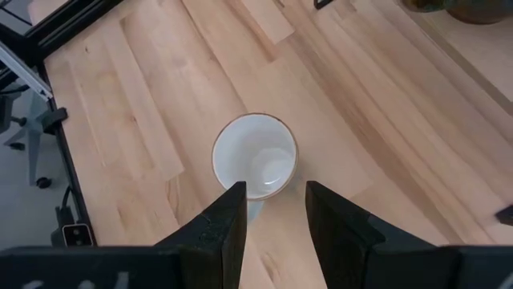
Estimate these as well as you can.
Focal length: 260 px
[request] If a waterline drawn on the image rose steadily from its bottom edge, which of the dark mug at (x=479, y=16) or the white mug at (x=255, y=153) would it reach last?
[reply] The dark mug.
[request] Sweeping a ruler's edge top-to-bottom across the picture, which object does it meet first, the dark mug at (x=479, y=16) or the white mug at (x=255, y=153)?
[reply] The dark mug.
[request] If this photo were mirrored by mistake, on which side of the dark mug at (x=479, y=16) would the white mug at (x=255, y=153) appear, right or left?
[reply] Right.
